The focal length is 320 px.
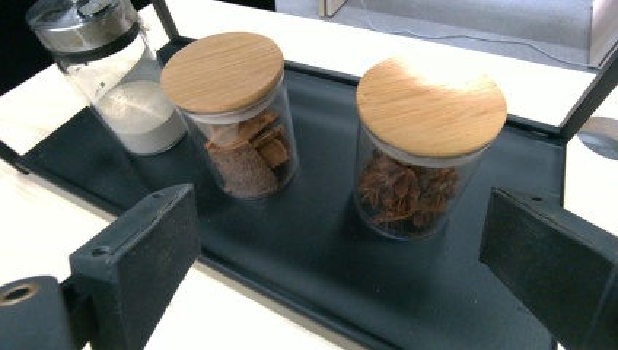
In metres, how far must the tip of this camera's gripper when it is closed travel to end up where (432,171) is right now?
0.055

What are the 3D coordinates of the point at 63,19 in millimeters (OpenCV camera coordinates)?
(-137, -87, 175)

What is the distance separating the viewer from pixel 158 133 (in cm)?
24.3

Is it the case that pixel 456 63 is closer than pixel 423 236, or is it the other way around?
pixel 456 63

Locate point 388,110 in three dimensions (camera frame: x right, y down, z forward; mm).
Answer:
(36, -30, 144)

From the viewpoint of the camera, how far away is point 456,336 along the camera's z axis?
163mm

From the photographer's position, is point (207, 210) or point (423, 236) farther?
point (207, 210)

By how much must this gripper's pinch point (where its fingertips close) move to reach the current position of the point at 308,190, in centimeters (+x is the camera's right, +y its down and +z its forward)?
(-0.9, 0.4, 11.3)

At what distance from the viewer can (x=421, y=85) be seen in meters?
0.153

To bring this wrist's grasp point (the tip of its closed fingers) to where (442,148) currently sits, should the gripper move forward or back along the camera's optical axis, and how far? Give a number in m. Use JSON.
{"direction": "forward", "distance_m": 0.018}

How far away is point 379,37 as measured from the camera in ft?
1.166

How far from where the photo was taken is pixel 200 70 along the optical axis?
0.171 m

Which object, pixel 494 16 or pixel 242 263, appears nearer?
pixel 242 263

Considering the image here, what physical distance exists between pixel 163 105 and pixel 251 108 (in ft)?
0.356

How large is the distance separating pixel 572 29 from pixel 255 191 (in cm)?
192.1

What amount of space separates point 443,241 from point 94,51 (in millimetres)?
237

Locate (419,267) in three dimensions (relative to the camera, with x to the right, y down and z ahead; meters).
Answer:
(0.065, 0.055, 0.187)

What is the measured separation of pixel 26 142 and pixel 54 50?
16.2cm

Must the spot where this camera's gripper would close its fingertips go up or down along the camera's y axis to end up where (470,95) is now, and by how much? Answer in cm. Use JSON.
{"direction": "up", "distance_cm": 4.4}

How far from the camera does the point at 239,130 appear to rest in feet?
0.560

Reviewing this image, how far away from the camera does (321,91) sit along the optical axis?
28.6cm

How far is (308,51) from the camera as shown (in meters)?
0.348

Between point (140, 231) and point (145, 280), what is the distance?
11 mm

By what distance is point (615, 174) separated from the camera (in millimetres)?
227

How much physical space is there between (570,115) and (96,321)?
284 mm

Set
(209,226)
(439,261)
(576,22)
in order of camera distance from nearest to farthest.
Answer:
1. (439,261)
2. (209,226)
3. (576,22)

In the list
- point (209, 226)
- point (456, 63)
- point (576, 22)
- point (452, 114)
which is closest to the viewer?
point (452, 114)
